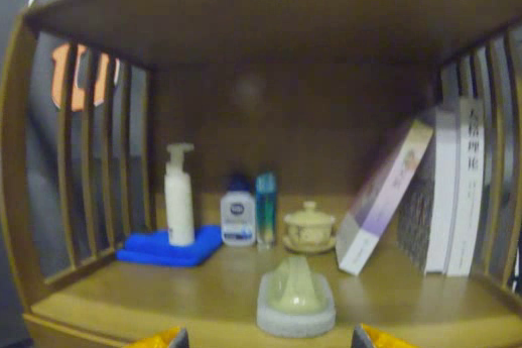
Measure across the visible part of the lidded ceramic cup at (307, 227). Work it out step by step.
Real size ~ 8.0 cm
Opposite edges: (284, 227), (336, 227)
Size in the image = 336 - 284 = 52 px
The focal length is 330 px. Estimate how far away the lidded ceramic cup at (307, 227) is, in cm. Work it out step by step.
Depth = focal length * real size / size in the image = 330 * 8.0 / 52 = 50.8 cm
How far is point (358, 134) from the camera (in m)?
0.529
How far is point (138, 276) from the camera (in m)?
0.400
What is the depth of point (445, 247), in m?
0.390
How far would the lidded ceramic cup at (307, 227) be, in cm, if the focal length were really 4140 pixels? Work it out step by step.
Depth = focal length * real size / size in the image = 4140 * 8.0 / 52 = 636.9 cm
